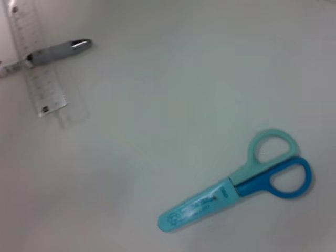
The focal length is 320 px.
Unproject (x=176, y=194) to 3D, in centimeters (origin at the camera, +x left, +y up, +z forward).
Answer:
(-1.0, -5.5, 26.1)

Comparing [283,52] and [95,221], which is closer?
[283,52]

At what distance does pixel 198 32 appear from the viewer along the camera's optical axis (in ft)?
0.859

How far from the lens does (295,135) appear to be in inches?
9.58

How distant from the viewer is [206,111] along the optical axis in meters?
0.258

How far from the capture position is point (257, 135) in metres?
0.248

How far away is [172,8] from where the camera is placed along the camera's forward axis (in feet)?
0.876

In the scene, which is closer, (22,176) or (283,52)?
(283,52)

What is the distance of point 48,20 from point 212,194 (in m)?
0.209

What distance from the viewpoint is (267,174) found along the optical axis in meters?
0.240

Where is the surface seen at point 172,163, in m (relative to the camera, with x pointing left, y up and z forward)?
(-0.007, -0.030, 0.263)

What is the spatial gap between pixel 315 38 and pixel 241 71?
2.28 inches

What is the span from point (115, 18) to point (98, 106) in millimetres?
77

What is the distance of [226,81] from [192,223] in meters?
0.117

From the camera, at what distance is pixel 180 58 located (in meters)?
0.264

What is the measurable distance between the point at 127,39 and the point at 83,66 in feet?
0.152

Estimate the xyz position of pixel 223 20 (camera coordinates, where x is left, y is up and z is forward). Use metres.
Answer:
(-0.047, 0.085, 0.258)

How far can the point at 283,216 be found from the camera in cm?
24.3

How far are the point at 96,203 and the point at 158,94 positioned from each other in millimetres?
107

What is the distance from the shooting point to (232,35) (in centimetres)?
25.6
